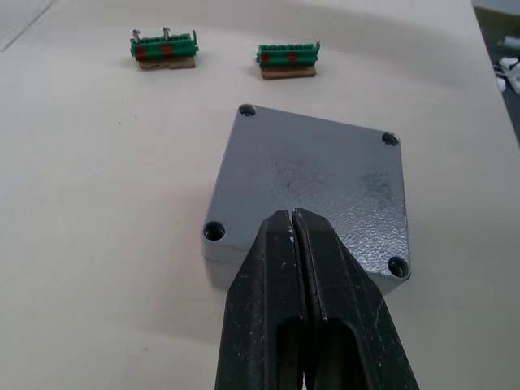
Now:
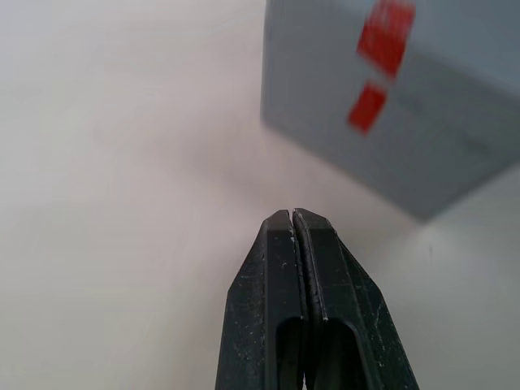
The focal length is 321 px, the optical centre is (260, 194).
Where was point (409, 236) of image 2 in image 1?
hidden
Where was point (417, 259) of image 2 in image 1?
hidden
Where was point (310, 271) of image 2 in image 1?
on the gripper
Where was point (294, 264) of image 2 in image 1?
on the gripper
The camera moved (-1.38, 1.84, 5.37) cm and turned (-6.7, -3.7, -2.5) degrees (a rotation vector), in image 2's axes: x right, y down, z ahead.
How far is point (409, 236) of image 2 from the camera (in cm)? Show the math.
In image 1: hidden, so can't triangulate
Estimated depth ≈ 11.3 cm
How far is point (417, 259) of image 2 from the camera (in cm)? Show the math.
In image 1: hidden, so can't triangulate
Estimated depth ≈ 10.9 cm
